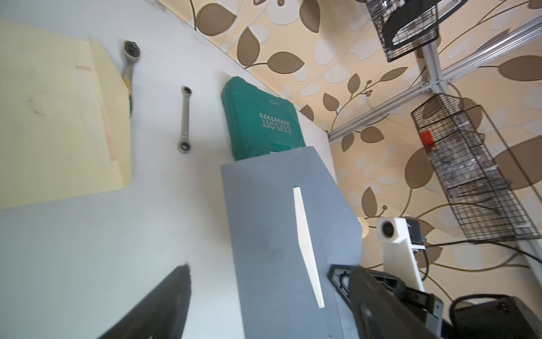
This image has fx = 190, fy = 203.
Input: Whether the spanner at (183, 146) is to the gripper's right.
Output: no
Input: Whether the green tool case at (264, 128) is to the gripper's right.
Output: no
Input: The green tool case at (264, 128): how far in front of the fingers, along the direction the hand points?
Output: about 37.5 cm
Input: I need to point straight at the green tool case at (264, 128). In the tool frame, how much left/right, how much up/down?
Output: left by 1.4 cm / down by 3.4 cm
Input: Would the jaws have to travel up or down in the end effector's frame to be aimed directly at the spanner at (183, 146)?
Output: down
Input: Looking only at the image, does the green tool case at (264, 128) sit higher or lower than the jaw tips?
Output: higher
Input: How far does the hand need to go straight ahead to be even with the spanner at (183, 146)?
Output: about 26.2 cm
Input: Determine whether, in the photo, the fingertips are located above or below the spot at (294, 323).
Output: above
